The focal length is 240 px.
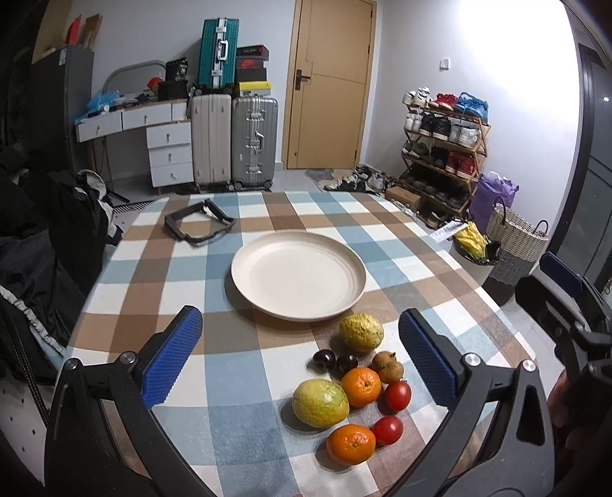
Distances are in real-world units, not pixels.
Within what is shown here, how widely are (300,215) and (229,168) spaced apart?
144.2 centimetres

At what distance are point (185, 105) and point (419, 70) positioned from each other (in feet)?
7.035

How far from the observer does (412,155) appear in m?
1.625

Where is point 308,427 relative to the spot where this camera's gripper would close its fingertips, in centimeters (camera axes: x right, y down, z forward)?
(0.8, 14.9, 4.6)

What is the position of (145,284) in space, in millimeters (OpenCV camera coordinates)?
(-247, 71, 312)

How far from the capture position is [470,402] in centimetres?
4.1

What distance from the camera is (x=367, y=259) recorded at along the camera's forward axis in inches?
16.68

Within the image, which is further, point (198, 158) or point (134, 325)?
point (198, 158)

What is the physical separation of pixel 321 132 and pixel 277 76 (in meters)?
0.805

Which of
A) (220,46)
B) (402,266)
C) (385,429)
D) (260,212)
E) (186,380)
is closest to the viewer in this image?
(385,429)

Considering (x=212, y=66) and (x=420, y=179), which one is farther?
(x=420, y=179)

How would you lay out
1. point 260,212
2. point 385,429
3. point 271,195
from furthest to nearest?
point 271,195, point 260,212, point 385,429

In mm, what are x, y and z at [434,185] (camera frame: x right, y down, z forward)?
(1035, -419, 1567)

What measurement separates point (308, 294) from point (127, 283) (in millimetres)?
296

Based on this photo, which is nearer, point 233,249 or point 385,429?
point 385,429

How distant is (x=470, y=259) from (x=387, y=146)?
1963 millimetres

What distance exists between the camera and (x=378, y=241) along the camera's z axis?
18.87 inches

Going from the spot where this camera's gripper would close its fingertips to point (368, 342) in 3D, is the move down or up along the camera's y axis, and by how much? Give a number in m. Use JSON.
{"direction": "down", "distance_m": 0.078}

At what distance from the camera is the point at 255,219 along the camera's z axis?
51.8 cm

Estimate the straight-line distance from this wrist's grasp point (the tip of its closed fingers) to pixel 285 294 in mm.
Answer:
205

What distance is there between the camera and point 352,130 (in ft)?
8.271

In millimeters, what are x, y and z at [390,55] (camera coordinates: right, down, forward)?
(1026, -2106, 1910)

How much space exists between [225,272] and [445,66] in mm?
2332

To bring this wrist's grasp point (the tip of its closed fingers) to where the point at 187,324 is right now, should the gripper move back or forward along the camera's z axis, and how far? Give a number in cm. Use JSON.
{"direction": "back", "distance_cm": 3.8}

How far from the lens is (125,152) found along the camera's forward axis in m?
1.731

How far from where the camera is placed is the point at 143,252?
378 millimetres

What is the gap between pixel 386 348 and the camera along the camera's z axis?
26.3cm
